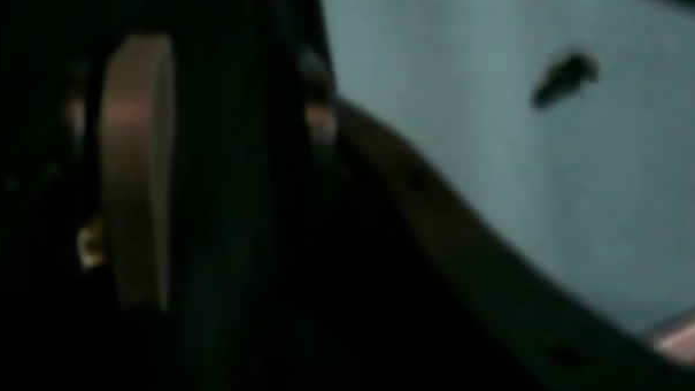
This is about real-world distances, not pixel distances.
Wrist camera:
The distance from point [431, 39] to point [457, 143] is 29 mm.
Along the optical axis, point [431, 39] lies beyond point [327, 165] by 86 mm.
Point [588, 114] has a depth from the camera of 182 mm.
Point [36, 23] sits 139 mm from the camera.
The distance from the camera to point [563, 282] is 181 mm.
